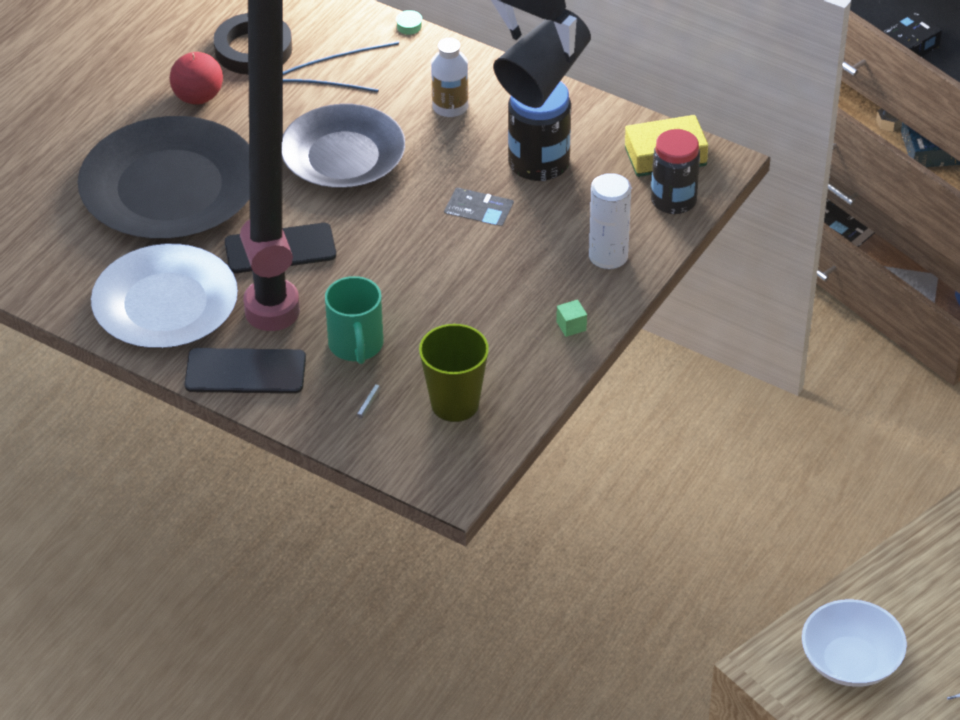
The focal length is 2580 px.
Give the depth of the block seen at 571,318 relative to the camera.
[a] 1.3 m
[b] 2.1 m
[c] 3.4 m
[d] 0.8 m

[c]

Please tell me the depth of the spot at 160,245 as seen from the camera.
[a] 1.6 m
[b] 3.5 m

[b]

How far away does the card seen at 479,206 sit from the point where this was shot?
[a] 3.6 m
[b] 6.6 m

[a]

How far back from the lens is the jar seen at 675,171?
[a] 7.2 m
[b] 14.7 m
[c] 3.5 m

[c]

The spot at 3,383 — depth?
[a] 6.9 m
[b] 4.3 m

[b]

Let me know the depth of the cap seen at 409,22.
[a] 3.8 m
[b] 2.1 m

[a]

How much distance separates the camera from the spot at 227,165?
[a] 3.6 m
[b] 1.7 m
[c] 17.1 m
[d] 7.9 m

[a]

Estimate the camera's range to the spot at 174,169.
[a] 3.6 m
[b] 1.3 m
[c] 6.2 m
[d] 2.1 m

[a]

